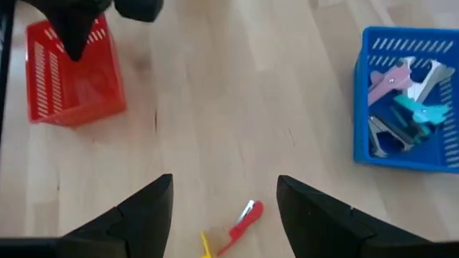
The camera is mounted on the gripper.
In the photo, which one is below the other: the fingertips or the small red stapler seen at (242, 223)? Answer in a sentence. The small red stapler seen at (242, 223) appears below the fingertips in the photo.
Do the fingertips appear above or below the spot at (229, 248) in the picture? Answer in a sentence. In the picture, the fingertips are above the spot at (229, 248).
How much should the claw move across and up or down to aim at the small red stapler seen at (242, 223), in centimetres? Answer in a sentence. Aiming the tool tip at the small red stapler seen at (242, 223) without moving forward requires 3.1 cm right and 12.4 cm down.
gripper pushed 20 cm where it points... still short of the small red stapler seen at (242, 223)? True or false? false
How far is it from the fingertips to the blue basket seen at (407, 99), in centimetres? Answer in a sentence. Measured at the fingertips, my distance to the blue basket seen at (407, 99) is 28.4 cm.
